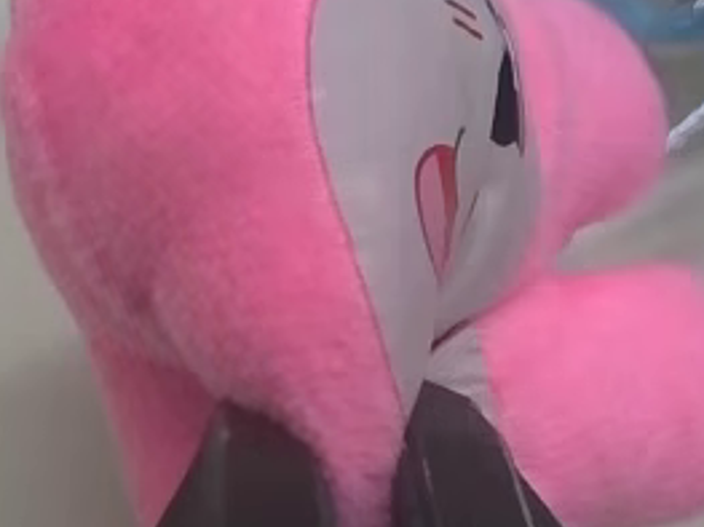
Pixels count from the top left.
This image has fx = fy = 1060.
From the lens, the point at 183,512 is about 0.066 metres away.
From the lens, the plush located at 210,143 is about 0.081 metres away.
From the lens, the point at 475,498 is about 0.069 metres away.
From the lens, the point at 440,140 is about 0.094 metres away.
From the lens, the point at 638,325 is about 0.121 metres away.
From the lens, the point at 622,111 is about 0.141 metres away.
